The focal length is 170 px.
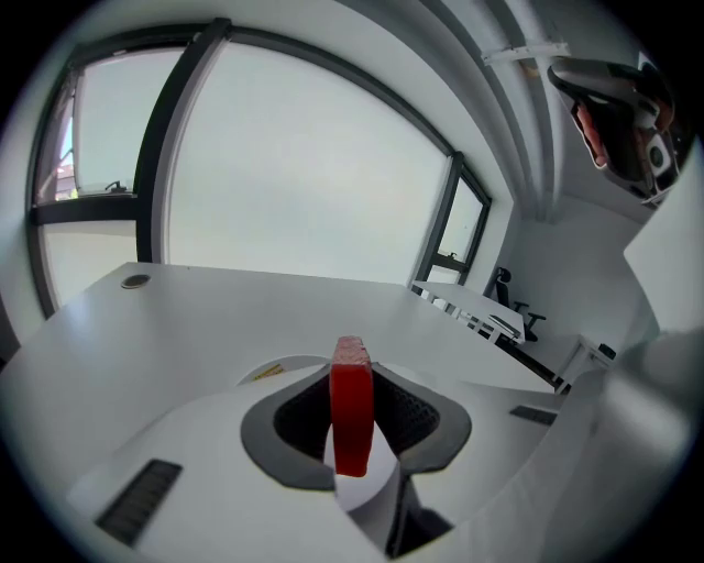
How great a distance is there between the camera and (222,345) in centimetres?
21.7

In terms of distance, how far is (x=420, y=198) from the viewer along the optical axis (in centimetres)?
105.3

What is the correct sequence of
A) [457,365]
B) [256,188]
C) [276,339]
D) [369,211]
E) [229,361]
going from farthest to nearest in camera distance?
[369,211]
[256,188]
[457,365]
[276,339]
[229,361]

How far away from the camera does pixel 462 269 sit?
1.66 meters

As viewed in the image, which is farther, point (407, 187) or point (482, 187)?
point (482, 187)

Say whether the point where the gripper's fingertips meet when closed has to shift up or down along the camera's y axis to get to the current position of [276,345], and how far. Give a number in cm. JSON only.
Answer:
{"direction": "down", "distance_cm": 5.4}

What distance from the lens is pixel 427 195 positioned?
1.07m

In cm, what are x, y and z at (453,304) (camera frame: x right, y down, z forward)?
(46.3, 9.8, 68.8)

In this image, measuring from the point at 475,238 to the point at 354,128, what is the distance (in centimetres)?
166.4

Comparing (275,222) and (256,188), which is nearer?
(256,188)

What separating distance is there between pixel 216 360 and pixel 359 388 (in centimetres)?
24.8

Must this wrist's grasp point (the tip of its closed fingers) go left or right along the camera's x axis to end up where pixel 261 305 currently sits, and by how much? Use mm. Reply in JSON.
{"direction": "left", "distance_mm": 209}

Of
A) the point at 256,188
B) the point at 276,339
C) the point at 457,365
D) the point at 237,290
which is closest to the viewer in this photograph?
the point at 276,339

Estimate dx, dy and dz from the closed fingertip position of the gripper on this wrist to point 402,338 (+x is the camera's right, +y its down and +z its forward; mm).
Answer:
(108, 76, 257)

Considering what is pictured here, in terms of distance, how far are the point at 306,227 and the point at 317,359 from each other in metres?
0.68

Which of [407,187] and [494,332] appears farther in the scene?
[407,187]

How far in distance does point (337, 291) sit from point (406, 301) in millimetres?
244

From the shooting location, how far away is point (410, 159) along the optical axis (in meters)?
0.89

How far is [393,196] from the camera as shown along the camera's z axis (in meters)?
0.94

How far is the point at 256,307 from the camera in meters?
0.33

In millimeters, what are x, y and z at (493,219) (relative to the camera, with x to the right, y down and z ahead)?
(1537, -693, 1428)

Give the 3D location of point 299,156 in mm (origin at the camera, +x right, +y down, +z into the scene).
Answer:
(-233, -561, 617)

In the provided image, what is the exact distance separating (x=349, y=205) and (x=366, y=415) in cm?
90.2

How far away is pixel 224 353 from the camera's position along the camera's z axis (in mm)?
207

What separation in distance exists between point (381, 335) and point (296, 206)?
671mm

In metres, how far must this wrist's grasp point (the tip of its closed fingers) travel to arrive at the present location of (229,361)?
0.22

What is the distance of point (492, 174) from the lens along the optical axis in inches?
39.04
